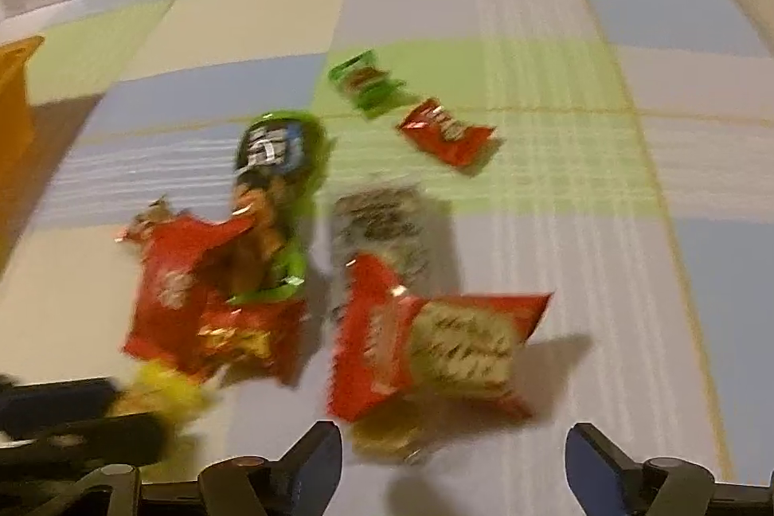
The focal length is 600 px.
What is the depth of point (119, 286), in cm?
24.6
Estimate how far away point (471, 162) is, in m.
0.267
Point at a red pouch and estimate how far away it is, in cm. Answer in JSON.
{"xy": [181, 249], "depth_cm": 21.1}
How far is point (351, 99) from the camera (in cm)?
31.0
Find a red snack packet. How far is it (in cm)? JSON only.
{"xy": [398, 343], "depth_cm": 17.0}
